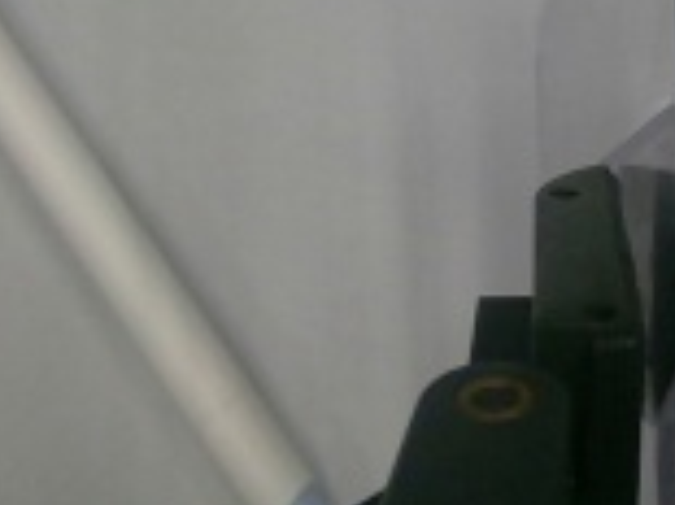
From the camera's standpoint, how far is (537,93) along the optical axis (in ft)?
0.70

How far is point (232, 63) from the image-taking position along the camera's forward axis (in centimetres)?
21.0

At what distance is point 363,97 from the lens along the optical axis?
0.695 ft

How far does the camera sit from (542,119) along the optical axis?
0.20 m

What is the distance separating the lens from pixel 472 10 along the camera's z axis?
21.7 cm

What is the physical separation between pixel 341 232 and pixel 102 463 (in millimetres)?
64

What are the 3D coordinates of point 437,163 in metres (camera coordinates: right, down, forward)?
(0.023, -0.020, 0.211)

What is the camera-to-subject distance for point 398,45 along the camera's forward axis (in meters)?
0.21

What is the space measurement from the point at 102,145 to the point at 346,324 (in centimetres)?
6.2

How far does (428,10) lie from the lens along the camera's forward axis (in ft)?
0.71

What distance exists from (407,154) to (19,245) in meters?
0.08

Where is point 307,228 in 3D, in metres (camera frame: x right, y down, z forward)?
(-0.005, -0.005, 0.207)

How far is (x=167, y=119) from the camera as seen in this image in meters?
0.21

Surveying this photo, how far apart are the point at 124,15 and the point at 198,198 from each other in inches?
1.66

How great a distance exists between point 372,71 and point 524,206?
4.6 centimetres

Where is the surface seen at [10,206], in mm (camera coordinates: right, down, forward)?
(-62, -10, 203)

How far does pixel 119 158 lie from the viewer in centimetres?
20.6
